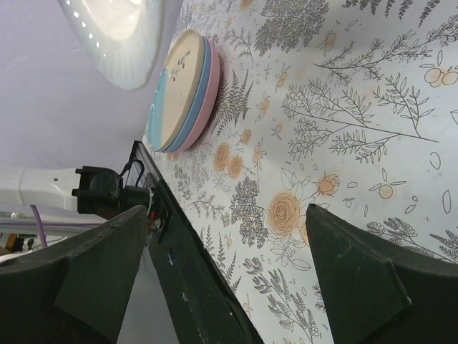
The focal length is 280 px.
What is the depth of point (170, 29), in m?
0.73
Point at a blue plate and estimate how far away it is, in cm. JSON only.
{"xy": [195, 109], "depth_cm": 39.0}
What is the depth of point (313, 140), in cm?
24.6
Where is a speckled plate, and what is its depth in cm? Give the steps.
Position in the image: (180, 77)
Edge pixels: (155, 150), (196, 31)
Size in the image = √((196 - 155)² + (150 - 31)²) = 126 px
True size ≈ 19.7 cm
Distance = focal length · true size / size in the image = 280 · 19.7 / 126 = 43.8 cm
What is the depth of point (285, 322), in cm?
23.4
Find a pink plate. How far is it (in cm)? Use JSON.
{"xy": [213, 80], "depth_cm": 39.8}
